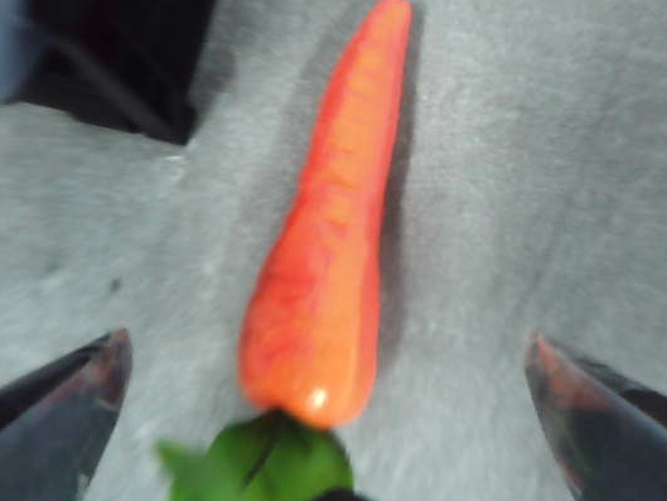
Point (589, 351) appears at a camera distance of 184 millimetres.
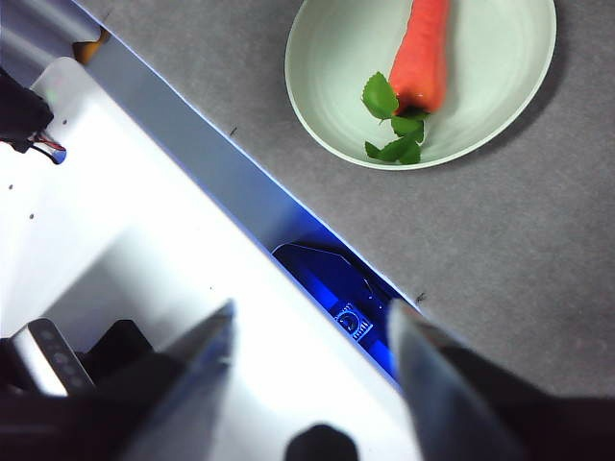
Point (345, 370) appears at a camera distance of 333 millimetres.
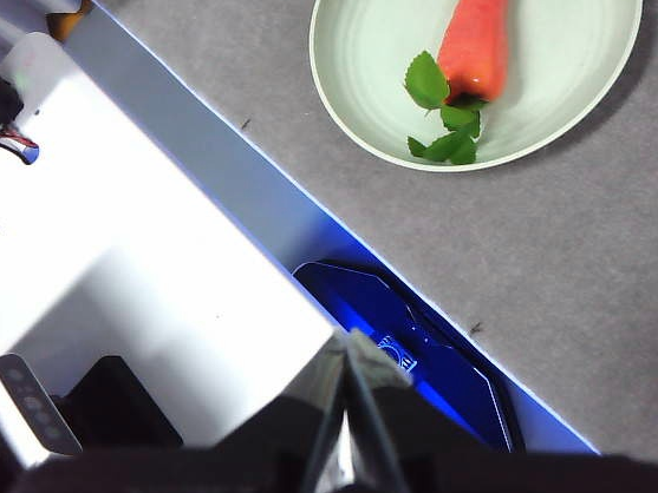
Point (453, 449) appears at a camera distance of 79 millimetres.
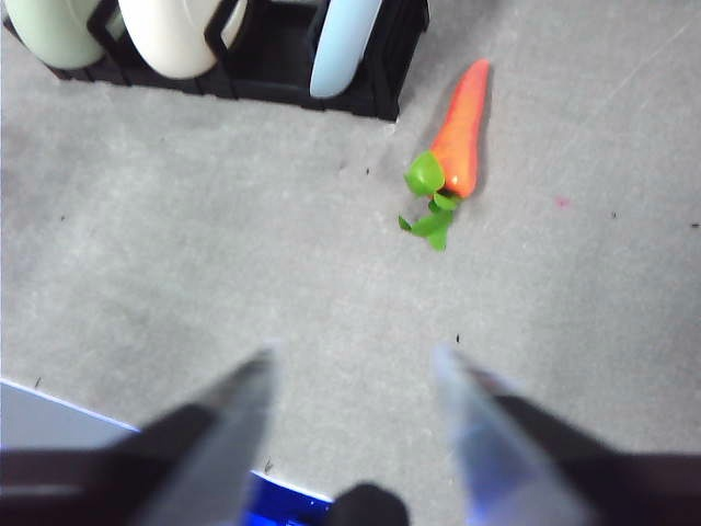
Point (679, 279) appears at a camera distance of 343 millimetres.
